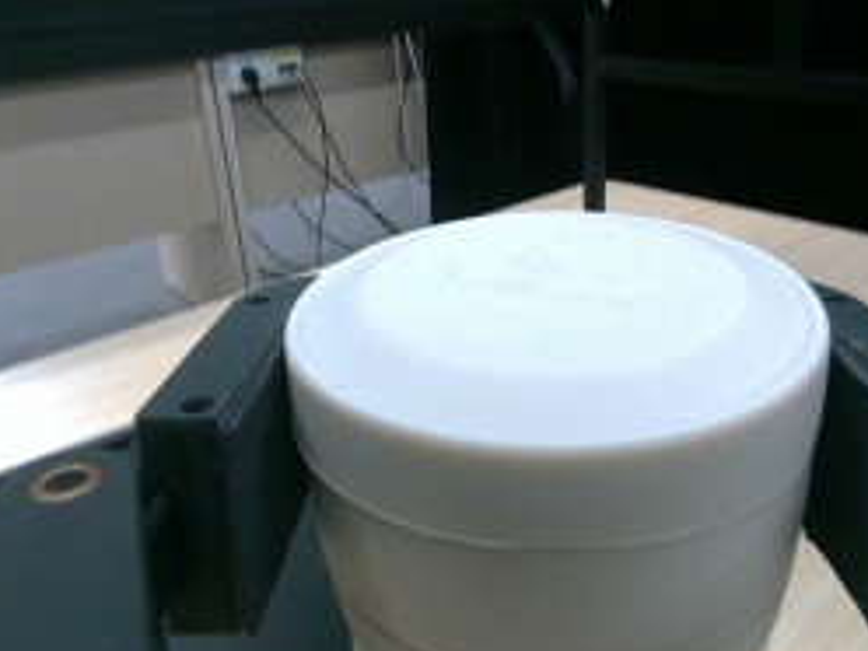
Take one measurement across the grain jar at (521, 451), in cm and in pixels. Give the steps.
Real size ≈ 5.1 cm
Edge pixels: (299, 451), (810, 451)
Size in pixels = 810 - 299 = 511 px
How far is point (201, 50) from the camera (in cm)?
26.2
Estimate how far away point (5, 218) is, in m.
1.186
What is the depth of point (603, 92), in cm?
39.9
